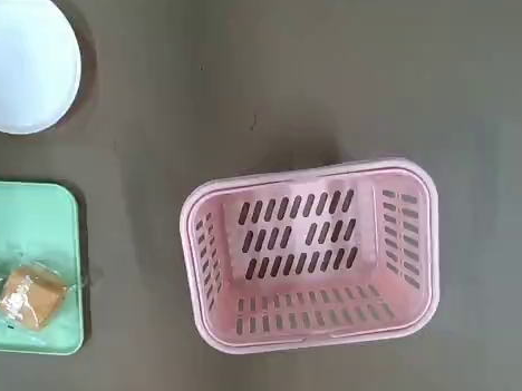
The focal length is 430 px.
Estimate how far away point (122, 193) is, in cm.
61.6
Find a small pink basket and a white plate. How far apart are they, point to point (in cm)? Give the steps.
Small pink basket: pixel (320, 256), depth ~ 62.5 cm
White plate: pixel (10, 48), depth ~ 57.1 cm
Offset in the image plane ~ 50.6 cm
Depth offset = 62.5 - 57.1 = 5.4 cm
Distance = sqrt(offset in the image plane**2 + depth offset**2) = sqrt(50.6**2 + 5.4**2) = 50.9 cm
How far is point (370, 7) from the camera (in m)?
0.541
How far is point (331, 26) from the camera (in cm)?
54.9
